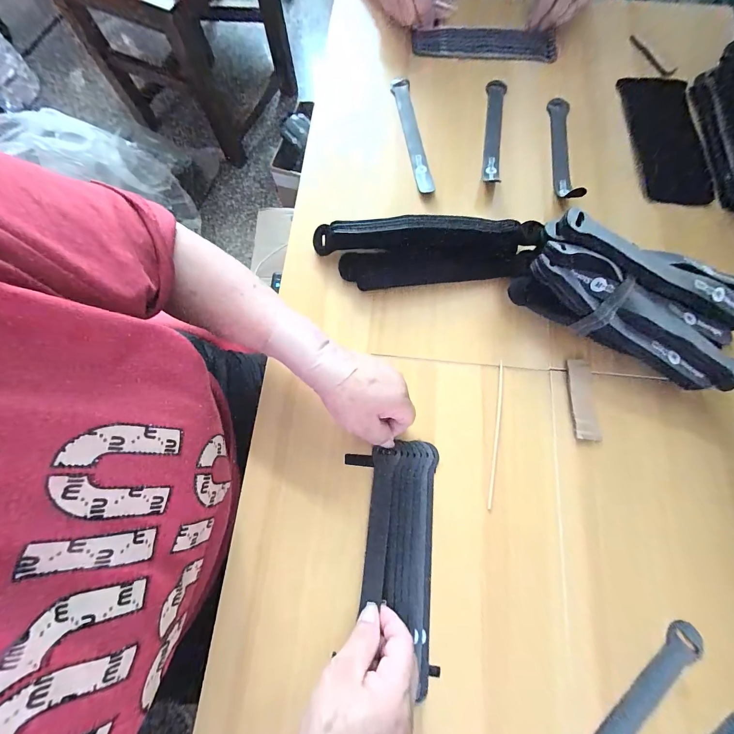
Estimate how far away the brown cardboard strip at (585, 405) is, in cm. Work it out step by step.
Opposite edges: (576, 359), (588, 441)
Physical span ≈ 8.4 cm
Span in pixels = √((588 − 576)² + (441 − 359)²) = 83 px
Focal length ≈ 320 px
Depth = focal length × physical span ÷ span in pixels = 320 × 8.4 ÷ 83 = 32.4 cm
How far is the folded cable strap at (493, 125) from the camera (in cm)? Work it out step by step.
Opposite edges: (497, 80), (492, 184)
Physical span ≈ 13.7 cm
Span in pixels = √((497 − 492)² + (184 − 80)²) = 104 px
Depth = focal length × physical span ÷ span in pixels = 320 × 13.7 ÷ 104 = 42.2 cm
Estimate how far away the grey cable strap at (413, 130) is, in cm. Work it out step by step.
Opposite edges: (398, 80), (427, 196)
Physical span ≈ 15.7 cm
Span in pixels = √((427 − 398)² + (196 − 80)²) = 120 px
Depth = focal length × physical span ÷ span in pixels = 320 × 15.7 ÷ 120 = 41.9 cm
